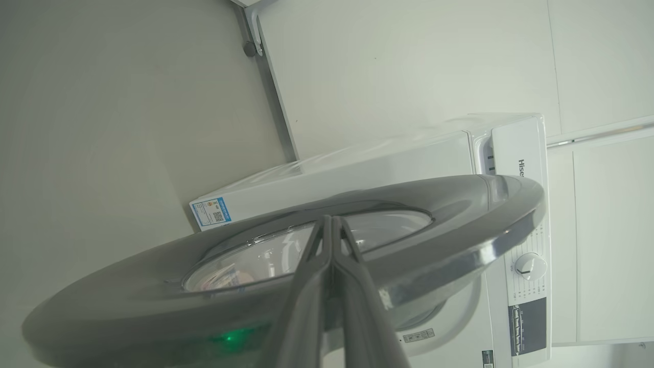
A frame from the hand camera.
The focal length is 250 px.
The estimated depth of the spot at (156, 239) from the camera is 56 centimeters.
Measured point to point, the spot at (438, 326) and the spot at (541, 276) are 24 centimeters apart.
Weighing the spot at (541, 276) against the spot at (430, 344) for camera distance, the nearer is the spot at (541, 276).
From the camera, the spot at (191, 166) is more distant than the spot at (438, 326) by 16 centimeters.
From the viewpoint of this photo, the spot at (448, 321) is 53 centimeters away.
